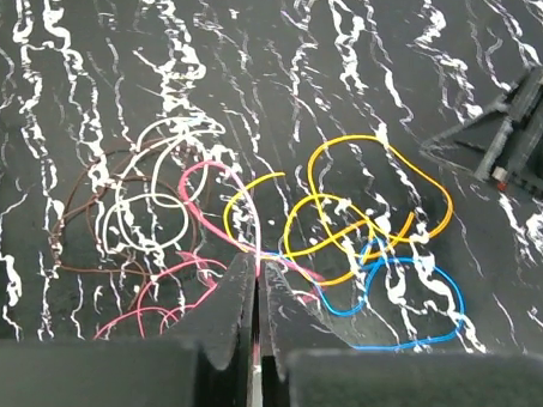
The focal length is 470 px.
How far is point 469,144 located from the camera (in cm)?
40.7

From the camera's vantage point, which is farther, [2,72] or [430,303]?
[2,72]

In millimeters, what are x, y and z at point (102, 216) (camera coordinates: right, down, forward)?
(-179, 13, 492)

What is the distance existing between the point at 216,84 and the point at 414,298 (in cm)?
32.9

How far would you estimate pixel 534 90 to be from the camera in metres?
0.362

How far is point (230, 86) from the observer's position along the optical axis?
556mm

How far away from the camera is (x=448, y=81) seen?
57.7cm

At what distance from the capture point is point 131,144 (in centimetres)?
52.3

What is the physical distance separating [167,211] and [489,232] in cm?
35.1

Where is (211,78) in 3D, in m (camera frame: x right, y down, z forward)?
(-0.072, -0.150, 0.559)

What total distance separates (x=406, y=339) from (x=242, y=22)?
1.386 feet

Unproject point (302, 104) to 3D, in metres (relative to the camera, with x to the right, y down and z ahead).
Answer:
(0.037, -0.117, 0.554)

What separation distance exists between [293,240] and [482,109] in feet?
0.940

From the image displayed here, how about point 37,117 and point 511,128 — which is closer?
point 511,128

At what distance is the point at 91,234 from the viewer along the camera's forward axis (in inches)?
19.11

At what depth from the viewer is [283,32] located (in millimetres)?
588

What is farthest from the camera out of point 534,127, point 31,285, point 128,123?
point 128,123

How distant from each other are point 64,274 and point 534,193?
0.447m

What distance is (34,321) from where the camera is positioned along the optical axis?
452 mm

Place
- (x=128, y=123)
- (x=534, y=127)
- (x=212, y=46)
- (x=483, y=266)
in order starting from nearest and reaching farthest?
(x=534, y=127) → (x=483, y=266) → (x=128, y=123) → (x=212, y=46)

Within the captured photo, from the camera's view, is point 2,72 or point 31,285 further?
point 2,72

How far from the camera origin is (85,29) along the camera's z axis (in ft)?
1.879

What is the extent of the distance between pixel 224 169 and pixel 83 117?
174 mm
